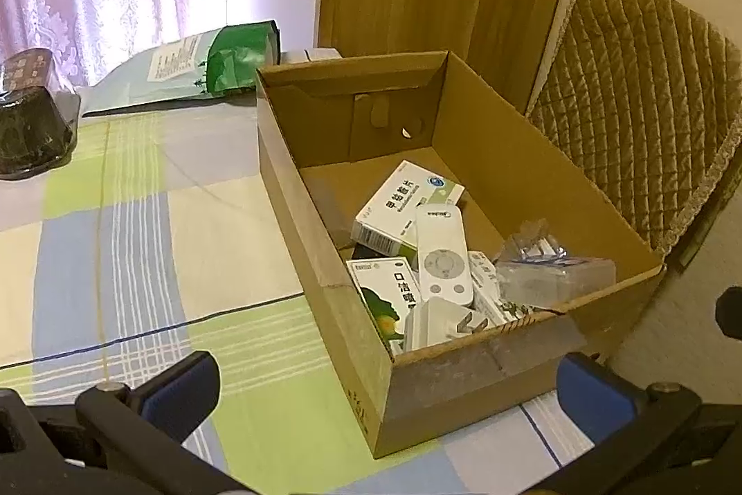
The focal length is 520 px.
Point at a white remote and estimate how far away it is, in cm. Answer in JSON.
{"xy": [441, 240], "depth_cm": 42.6}
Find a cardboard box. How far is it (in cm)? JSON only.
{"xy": [338, 124], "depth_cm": 53.1}
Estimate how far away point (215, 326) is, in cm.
40.0
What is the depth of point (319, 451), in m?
0.336
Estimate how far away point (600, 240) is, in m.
0.378
